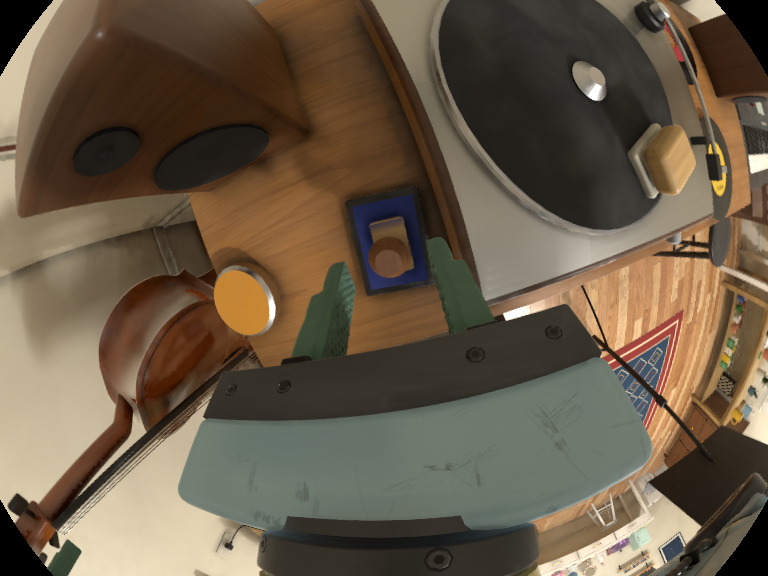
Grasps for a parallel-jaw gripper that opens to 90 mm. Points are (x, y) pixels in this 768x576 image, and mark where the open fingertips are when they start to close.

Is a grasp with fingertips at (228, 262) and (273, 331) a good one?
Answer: Yes

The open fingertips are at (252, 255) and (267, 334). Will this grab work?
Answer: Yes

